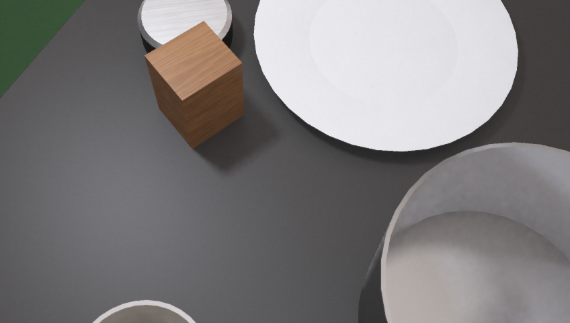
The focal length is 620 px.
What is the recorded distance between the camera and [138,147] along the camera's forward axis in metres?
0.539

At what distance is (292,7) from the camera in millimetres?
599

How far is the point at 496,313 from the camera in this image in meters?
0.484

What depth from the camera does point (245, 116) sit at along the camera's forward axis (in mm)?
557

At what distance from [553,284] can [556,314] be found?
2.4cm

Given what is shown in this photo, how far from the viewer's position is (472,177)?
463mm

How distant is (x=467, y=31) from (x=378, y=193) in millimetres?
194

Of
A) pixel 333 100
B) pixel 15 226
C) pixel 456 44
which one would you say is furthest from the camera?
pixel 456 44

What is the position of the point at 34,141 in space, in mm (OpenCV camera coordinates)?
(-216, -17, 537)

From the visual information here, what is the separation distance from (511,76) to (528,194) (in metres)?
0.137

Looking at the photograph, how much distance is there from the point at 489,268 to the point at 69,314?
33.1cm

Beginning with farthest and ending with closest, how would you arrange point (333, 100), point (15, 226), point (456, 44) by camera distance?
point (456, 44), point (333, 100), point (15, 226)

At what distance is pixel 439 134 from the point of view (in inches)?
21.24

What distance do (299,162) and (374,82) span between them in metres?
0.107

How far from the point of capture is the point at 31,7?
62.41 inches

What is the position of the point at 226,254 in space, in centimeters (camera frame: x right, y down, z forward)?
(-4.7, 7.4, 50.0)

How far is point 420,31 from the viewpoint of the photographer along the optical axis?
60.1 cm

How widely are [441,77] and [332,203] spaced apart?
16.5 centimetres

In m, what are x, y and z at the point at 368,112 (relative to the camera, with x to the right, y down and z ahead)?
(0.075, -0.043, 0.554)

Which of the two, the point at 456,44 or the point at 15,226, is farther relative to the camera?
the point at 456,44

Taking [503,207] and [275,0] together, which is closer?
[503,207]

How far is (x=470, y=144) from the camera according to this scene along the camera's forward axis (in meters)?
0.554
